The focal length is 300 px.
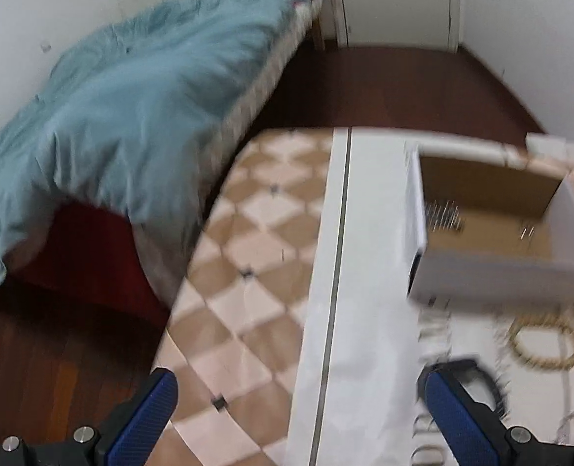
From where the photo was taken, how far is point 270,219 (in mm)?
333

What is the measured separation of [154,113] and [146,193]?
0.107m

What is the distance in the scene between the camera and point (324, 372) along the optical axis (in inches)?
8.64

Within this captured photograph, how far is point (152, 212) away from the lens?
335mm

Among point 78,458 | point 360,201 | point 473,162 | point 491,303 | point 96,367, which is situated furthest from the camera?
point 96,367

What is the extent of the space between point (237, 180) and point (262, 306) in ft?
0.616

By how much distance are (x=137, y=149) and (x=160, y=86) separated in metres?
0.106

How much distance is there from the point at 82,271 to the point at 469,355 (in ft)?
2.106

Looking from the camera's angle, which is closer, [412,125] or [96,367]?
[96,367]

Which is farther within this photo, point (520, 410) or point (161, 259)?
point (161, 259)

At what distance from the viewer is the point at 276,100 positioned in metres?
1.485

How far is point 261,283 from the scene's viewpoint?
0.283 metres

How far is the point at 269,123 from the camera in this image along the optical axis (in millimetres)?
1337

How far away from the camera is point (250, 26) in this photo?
24.79 inches

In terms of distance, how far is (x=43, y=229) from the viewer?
373mm

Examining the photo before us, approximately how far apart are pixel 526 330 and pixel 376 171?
244 mm

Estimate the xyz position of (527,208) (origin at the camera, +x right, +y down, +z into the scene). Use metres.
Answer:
(0.268, -0.041, 0.262)

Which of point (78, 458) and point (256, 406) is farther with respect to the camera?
point (256, 406)

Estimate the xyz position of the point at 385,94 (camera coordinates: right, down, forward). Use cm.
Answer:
(48.4, -72.5, 138.0)

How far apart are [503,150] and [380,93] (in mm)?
1201

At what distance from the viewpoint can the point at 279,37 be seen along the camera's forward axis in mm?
806

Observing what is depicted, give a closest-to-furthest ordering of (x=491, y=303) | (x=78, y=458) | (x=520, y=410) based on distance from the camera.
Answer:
(x=78, y=458)
(x=520, y=410)
(x=491, y=303)

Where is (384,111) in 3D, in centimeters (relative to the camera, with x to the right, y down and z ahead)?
(43.4, -57.4, 126.8)
